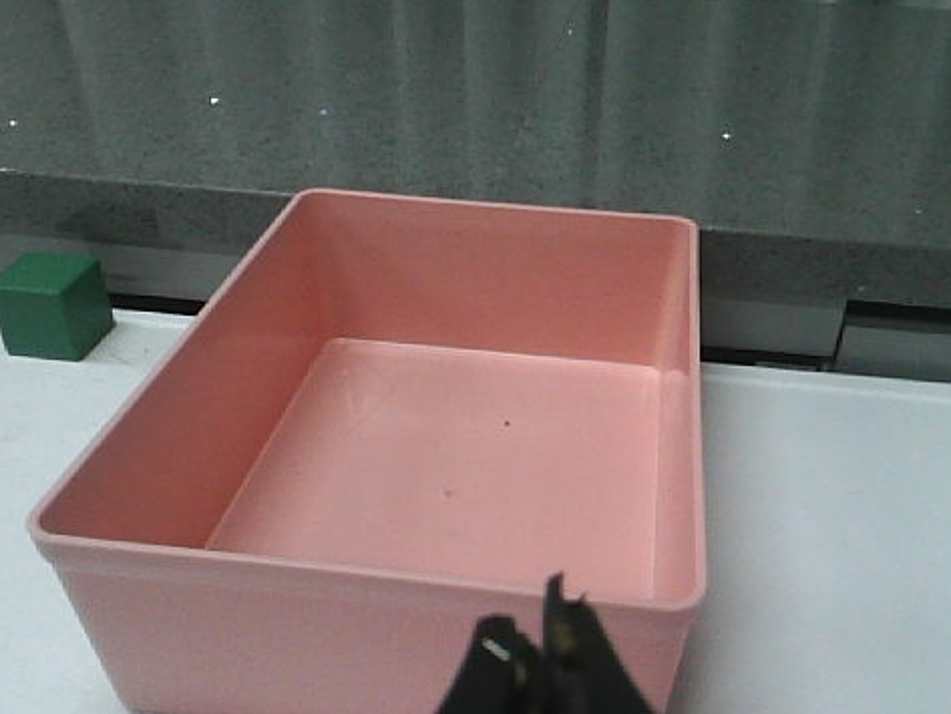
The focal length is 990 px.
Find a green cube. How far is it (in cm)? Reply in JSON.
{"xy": [51, 304], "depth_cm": 60.0}
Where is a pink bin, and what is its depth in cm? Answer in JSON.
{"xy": [431, 405], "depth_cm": 58.9}
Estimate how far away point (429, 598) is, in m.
0.336
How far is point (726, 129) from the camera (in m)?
0.737
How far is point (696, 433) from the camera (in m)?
0.401
